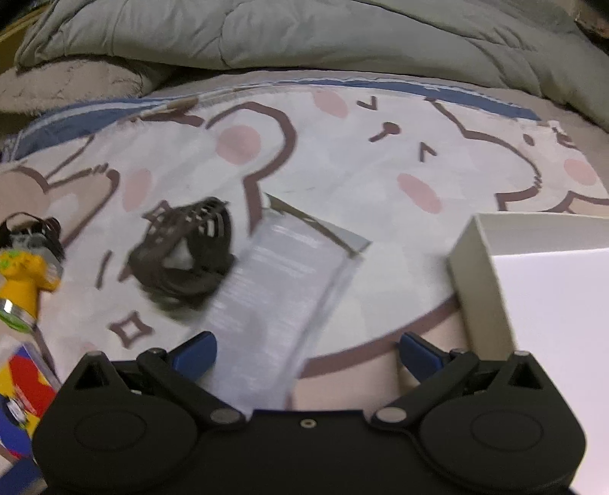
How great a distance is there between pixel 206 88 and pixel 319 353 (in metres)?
0.428

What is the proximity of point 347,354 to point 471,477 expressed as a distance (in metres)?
0.125

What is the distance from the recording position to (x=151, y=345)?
0.514 ft

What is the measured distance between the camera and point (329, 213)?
0.680 ft

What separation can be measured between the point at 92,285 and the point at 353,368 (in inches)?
8.19

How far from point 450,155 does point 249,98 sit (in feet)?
0.703

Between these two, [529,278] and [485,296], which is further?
[529,278]

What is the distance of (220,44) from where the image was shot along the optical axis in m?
0.332

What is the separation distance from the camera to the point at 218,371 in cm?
13.7

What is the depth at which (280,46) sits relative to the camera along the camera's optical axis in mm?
349

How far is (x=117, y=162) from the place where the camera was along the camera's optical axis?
237 mm

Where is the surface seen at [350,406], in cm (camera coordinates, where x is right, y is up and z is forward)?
(2.2, -7.7, 14.1)

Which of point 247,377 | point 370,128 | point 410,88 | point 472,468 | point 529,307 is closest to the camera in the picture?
point 472,468

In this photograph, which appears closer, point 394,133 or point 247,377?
point 247,377

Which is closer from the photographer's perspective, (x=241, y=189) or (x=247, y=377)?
(x=247, y=377)

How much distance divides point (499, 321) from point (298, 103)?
0.255m

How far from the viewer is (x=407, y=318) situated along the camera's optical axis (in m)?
0.169

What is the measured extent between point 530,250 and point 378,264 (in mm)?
141

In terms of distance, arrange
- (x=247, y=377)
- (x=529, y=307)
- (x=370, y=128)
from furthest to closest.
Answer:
(x=370, y=128) → (x=529, y=307) → (x=247, y=377)

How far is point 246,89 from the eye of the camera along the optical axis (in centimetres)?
25.8

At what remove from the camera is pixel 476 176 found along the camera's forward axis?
240 mm

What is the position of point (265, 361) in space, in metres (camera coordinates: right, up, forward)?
(-0.024, -0.050, 0.140)

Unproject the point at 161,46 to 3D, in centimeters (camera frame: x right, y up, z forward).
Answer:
(-23.4, 34.3, 29.9)
